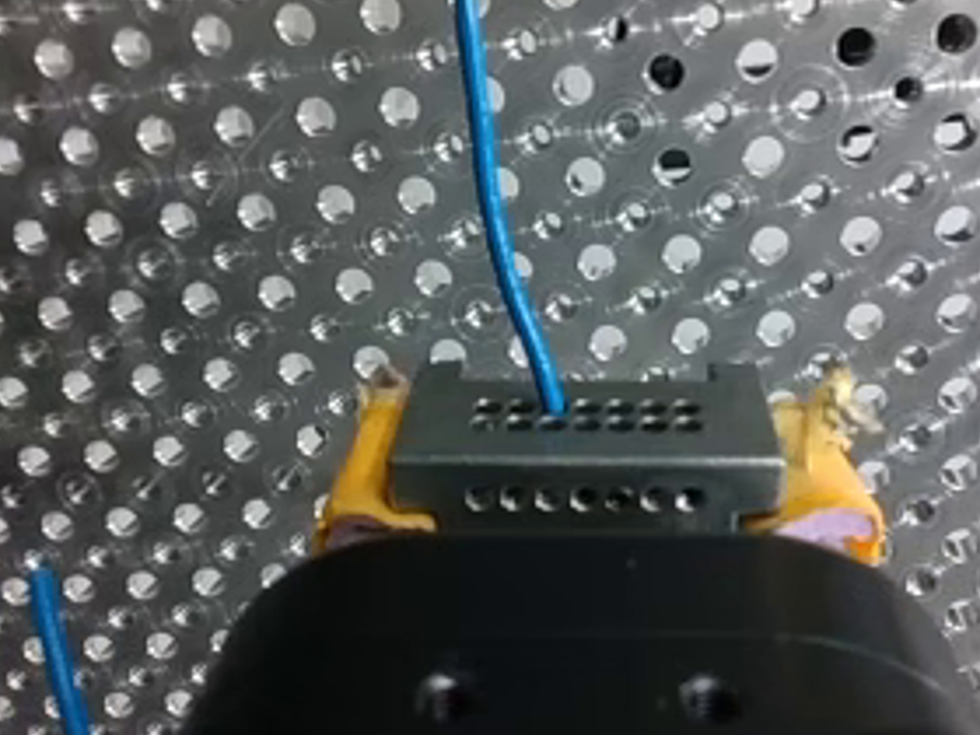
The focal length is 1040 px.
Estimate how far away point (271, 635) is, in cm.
8.3
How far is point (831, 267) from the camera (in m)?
0.236
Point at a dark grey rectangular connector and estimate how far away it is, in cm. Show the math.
Position in the image: (659, 453)
Edges: (397, 448), (778, 448)
Size in the image = 778 - 397 = 381 px
Actual size ≈ 4.4 cm
Depth = focal length · actual size / size in the image = 1040 · 4.4 / 381 = 12.0 cm
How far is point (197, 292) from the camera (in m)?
0.259
